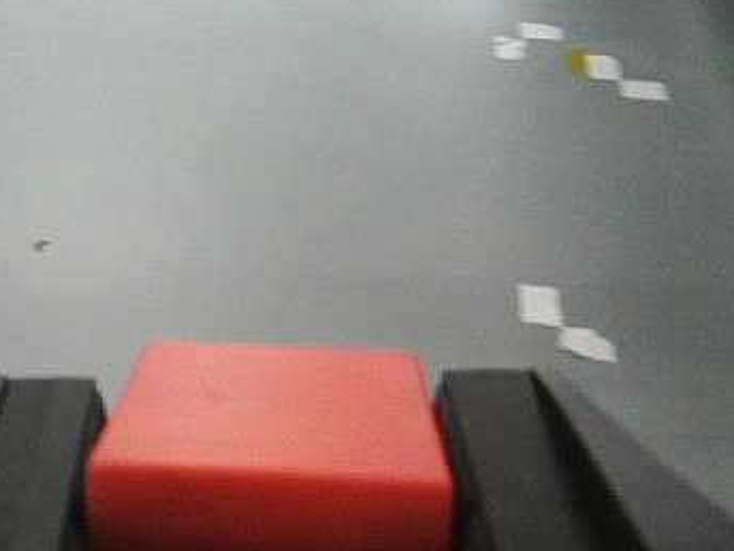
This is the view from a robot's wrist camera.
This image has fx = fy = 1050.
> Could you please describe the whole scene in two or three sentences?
A red block sits between two dark gripper jaws at the bottom of the view. Behind it is a plain grey surface with a few small white patches on the right, one of them beside a yellowish patch, and a tiny dark mark on the left. The image is somewhat blurry.
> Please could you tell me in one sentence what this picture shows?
It shows a red block between the dark jaws of a gripper, in front of a grey surface with some small white patches.
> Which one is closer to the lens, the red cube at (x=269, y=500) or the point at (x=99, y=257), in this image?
red cube at (x=269, y=500)
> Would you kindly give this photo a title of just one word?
Gripping
